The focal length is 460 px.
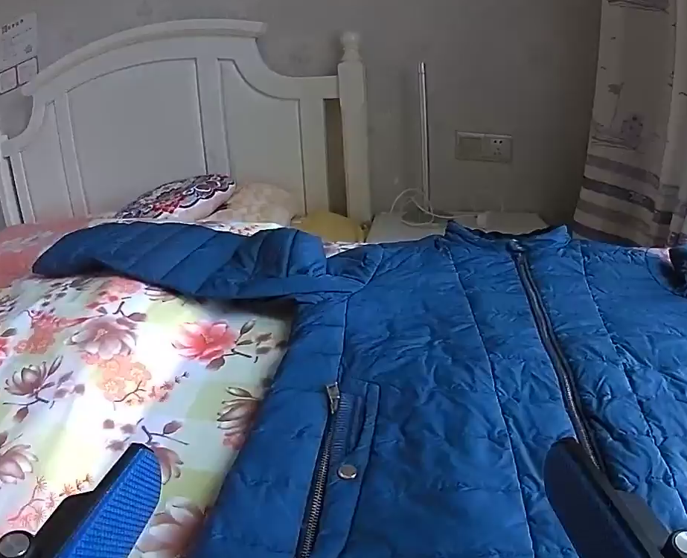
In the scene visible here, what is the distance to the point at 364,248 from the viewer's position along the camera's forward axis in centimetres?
64.9

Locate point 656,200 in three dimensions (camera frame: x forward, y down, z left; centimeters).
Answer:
(81.5, -18.6, -67.3)

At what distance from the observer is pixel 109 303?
47.5 cm

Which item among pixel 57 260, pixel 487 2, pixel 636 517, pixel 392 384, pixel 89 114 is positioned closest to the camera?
pixel 636 517

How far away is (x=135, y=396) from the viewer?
38.6 centimetres

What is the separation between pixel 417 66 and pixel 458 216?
459mm

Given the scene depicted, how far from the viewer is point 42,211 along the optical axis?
1558 mm

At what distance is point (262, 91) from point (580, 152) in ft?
3.207

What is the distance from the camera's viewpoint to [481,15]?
44.60 inches

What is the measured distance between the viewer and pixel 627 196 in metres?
0.953

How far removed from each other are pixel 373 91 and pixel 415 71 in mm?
139

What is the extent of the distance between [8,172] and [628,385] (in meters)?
2.108

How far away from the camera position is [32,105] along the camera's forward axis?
1415 mm

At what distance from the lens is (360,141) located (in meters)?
1.302

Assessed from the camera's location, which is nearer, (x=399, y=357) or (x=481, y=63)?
(x=399, y=357)

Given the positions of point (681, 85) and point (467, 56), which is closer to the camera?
point (681, 85)

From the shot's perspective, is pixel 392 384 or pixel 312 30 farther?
pixel 312 30

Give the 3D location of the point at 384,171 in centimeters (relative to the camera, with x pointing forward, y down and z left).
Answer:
(136.0, -32.6, -12.2)

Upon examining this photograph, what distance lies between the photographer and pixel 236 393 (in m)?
0.399

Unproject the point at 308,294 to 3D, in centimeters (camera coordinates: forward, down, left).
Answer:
(50.4, 1.7, 3.8)

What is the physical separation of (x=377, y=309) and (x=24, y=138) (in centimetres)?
172.5

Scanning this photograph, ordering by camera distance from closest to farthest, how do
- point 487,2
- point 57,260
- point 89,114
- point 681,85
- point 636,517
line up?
point 636,517
point 57,260
point 681,85
point 487,2
point 89,114

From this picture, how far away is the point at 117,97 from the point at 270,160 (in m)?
0.604
